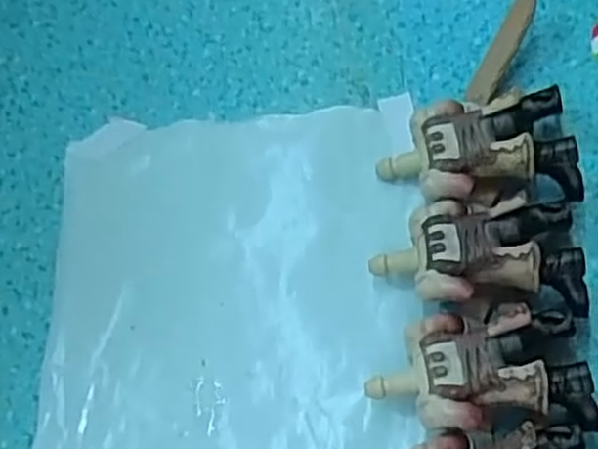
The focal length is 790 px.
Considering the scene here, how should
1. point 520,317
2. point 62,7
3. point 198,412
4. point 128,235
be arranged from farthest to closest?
point 62,7
point 128,235
point 198,412
point 520,317

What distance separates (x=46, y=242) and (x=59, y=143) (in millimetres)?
36

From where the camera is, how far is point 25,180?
27.0 cm

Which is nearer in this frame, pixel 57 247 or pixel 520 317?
pixel 520 317

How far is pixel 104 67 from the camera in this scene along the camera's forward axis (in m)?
0.285

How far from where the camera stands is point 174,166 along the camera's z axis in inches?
10.42

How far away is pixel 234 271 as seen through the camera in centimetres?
24.6

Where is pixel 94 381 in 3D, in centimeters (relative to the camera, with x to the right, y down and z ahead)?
(-6.1, 4.7, 23.8)

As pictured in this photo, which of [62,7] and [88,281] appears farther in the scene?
[62,7]

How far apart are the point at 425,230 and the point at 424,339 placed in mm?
34

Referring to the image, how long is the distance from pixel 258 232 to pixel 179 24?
0.287 feet

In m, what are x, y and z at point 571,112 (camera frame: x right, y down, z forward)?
(0.091, -0.037, 0.258)

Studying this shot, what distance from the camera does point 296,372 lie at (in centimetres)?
23.1

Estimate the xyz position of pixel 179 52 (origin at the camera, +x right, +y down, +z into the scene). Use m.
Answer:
(-0.041, -0.059, 0.284)

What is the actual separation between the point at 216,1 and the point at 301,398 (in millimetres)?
148

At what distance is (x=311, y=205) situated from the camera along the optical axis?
9.90 inches

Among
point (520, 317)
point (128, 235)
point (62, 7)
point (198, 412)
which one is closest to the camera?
point (520, 317)

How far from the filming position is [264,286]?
0.242 m

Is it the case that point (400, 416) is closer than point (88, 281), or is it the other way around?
point (400, 416)

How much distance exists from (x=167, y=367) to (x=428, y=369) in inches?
3.12

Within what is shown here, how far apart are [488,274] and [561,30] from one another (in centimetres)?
10.3

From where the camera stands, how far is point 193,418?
23.0cm

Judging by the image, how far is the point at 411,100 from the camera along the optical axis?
26.7 cm
